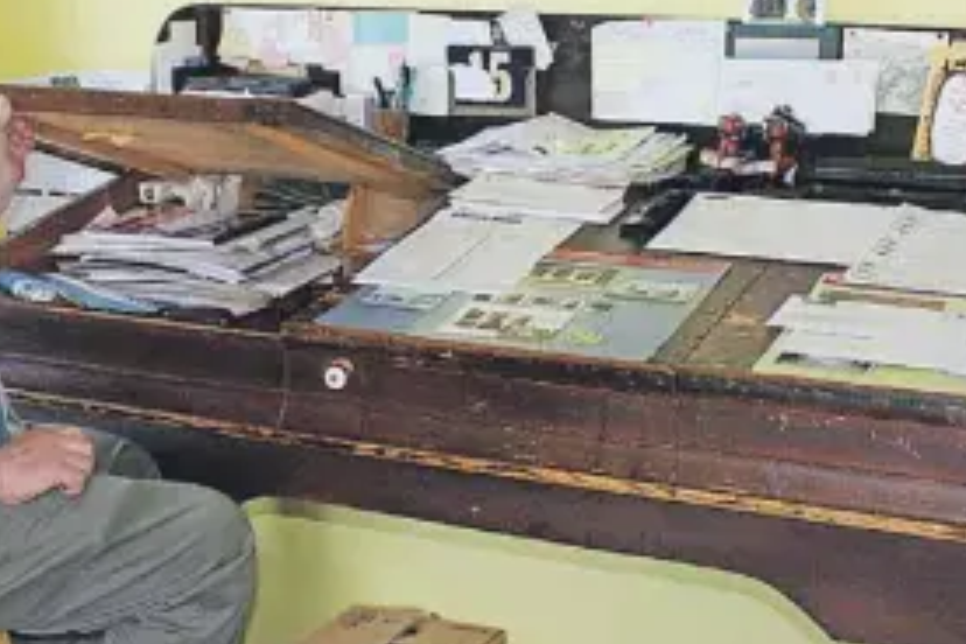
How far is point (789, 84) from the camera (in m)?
2.977
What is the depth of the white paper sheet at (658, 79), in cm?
307.0
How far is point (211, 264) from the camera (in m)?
2.738
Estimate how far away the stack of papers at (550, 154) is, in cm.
297.5
